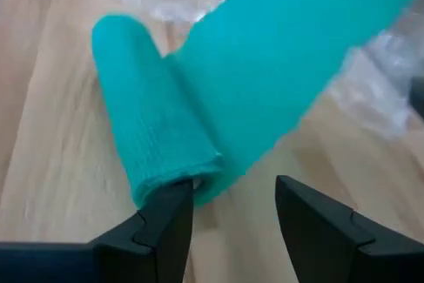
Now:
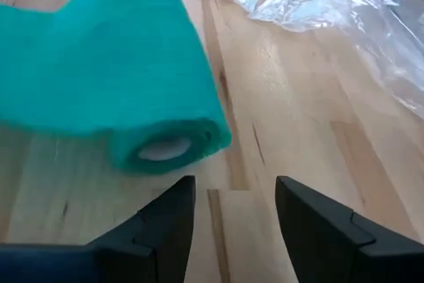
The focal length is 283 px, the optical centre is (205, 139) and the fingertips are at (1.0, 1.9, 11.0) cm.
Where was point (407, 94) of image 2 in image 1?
[368, 117]
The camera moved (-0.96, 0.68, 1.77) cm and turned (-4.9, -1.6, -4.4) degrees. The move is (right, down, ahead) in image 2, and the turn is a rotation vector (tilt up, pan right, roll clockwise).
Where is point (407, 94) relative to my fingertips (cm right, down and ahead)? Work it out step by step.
In image 1: (368, 117)
Lens distortion: small
Without the rotation = (368, 117) rotated by (4.9, 1.6, 4.4) degrees = (382, 105)
Parallax in x = 382 − 407 = -25 px
Pixels from centre = 382 − 205 = 177 px
Depth = (focal length × move right − pixels from centre × move ahead) / parallax = (283 × (-0.96) − 177 × 1.77) / (-25) = (-271.68 − 313.29) / (-25) = -584.97 / (-25) = 23.4 cm
Right of the camera ≈ 17.0 cm
Down from the camera ≈ -3.7 cm
Offset = (right, down, depth) − fingertips = (17.0, -3.7, 23.4) − (1.0, 1.9, 11.0) = (16.0, -5.6, 12.4) cm
If I closed now, would that point be between the fingertips? no
